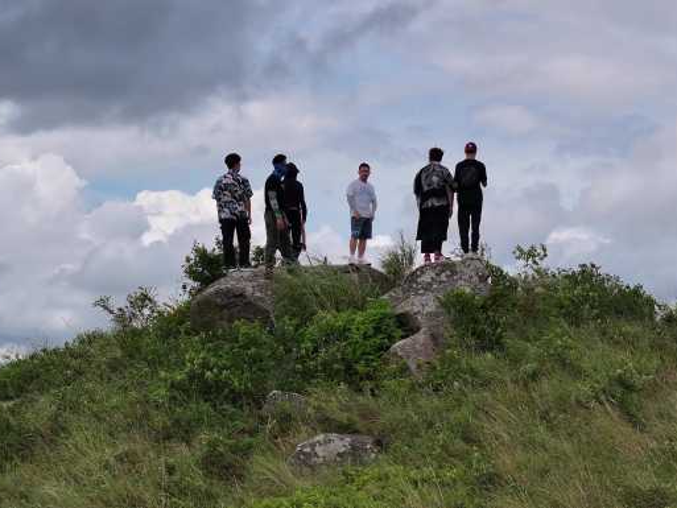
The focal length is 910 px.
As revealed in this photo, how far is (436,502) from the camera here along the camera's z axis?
883cm

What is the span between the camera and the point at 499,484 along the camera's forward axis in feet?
30.6

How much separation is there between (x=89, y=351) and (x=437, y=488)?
10622 mm

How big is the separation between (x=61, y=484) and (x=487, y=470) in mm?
5435

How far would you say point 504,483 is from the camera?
9.27m

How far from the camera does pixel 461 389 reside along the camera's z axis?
11753 mm

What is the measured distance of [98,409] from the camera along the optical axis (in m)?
13.6

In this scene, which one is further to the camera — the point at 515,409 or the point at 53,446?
the point at 53,446

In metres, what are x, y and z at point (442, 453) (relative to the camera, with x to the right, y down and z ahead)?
(1.16, 2.22, 10.08)

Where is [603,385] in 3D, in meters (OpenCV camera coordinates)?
(3.22, 1.60, 10.95)

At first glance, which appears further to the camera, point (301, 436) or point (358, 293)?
point (358, 293)

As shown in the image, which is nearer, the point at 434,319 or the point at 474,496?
the point at 474,496

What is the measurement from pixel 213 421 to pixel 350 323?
2838 mm

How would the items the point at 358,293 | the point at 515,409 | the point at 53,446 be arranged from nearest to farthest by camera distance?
the point at 515,409
the point at 53,446
the point at 358,293

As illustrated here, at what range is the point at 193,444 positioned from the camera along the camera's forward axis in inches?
464

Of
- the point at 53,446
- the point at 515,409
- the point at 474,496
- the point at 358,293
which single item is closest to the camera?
the point at 474,496

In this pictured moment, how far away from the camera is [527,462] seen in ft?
31.4

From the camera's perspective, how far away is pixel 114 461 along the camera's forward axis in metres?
11.5

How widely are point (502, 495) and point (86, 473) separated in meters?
5.45

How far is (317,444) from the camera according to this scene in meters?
10.6

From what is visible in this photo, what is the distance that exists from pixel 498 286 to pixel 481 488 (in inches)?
223

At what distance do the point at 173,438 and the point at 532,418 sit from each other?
15.6ft

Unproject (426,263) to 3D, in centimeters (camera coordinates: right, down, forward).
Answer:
(154, 16, 1578)
